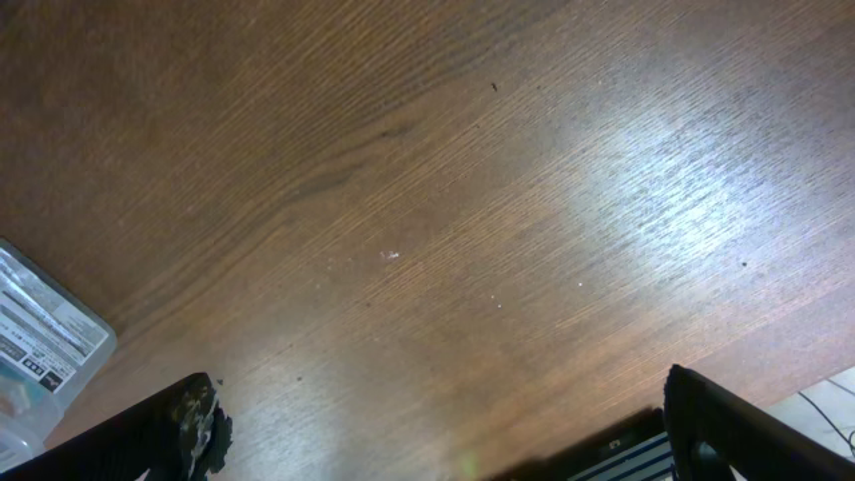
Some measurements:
The container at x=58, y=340: how far in front of the fingers, along the direction the hand points?
14.3 cm
Can you see if the container is left of the fingertips? Return a boolean.
True
